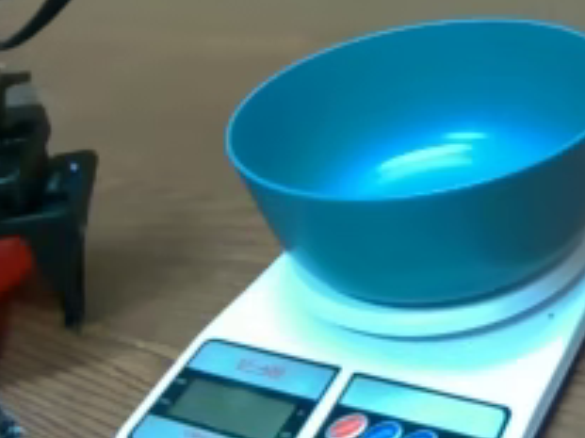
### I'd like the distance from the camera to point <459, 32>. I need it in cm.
Roughly 44.3 cm from the viewpoint.

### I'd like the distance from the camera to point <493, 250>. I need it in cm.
Roughly 33.6 cm from the viewpoint.

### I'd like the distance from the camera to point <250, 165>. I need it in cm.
Roughly 39.2 cm from the viewpoint.

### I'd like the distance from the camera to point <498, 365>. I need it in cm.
Roughly 34.9 cm from the viewpoint.

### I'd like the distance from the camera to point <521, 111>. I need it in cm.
Roughly 43.6 cm from the viewpoint.

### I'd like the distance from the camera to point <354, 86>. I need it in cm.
Roughly 45.2 cm from the viewpoint.

